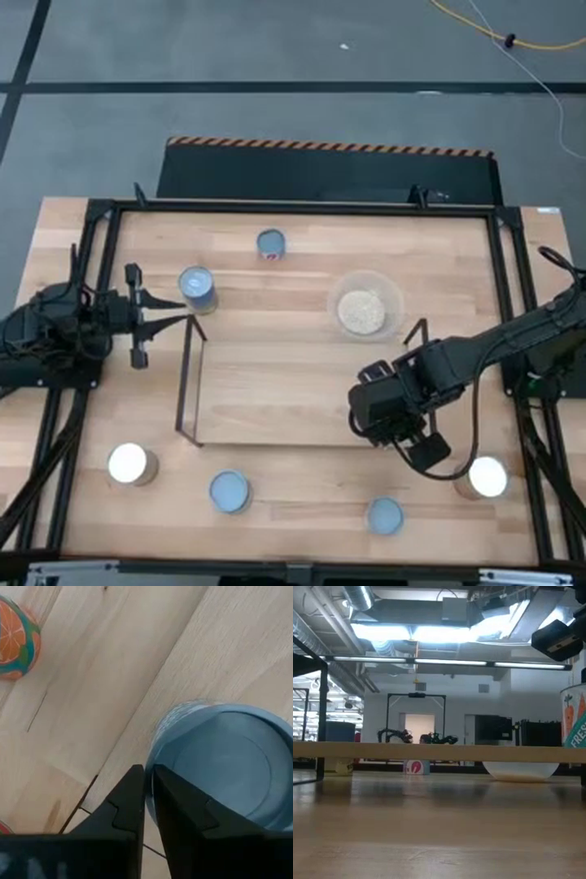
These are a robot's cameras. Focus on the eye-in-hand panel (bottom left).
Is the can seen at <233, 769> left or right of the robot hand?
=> right
